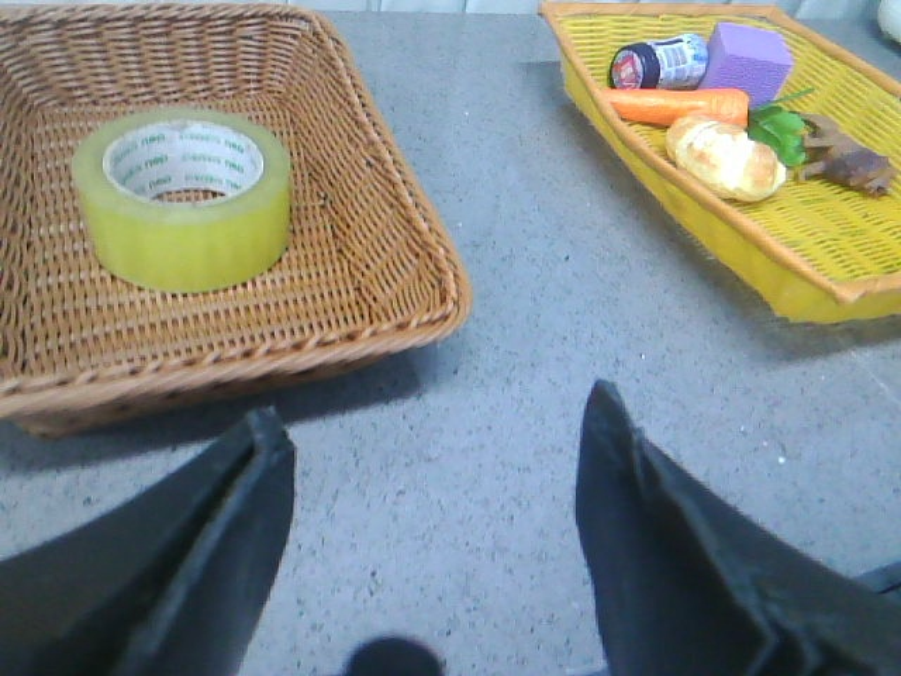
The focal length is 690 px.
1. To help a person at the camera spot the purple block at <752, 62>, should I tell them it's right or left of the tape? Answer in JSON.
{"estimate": "right"}
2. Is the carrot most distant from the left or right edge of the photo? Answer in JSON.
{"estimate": "left"}
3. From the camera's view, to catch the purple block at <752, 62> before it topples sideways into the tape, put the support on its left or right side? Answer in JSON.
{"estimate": "left"}
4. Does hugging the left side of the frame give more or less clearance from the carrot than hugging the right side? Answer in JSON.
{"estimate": "more"}
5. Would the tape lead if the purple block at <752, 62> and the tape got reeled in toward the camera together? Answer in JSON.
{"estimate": "yes"}
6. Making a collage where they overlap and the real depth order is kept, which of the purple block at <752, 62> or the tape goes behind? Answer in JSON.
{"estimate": "the purple block"}
